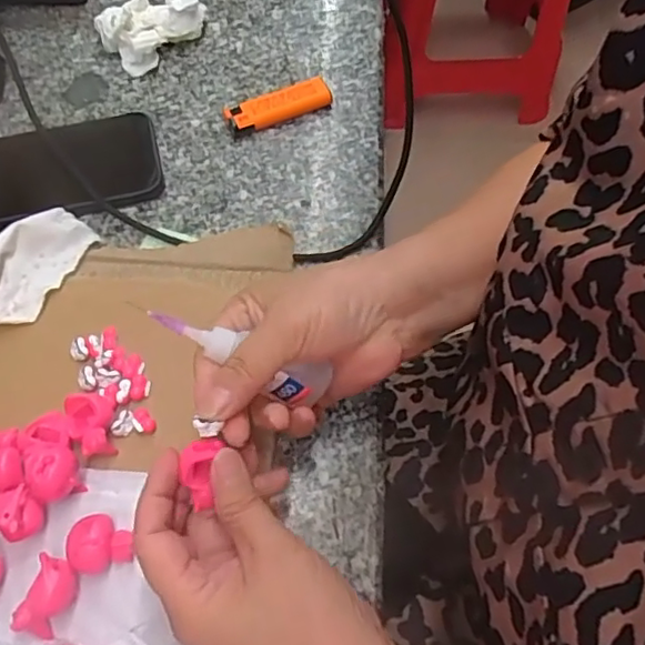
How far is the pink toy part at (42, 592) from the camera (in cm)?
29.6
